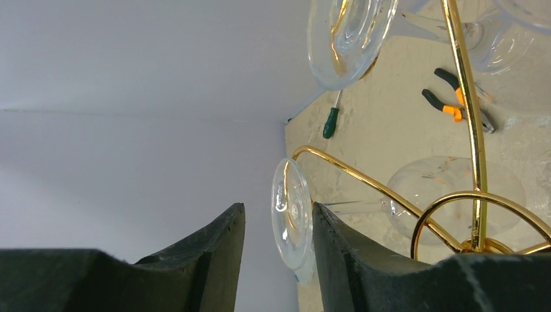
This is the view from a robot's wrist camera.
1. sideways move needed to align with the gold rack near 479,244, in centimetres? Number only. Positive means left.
-6.9
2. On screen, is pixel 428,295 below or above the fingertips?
below
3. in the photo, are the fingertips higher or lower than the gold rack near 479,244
higher
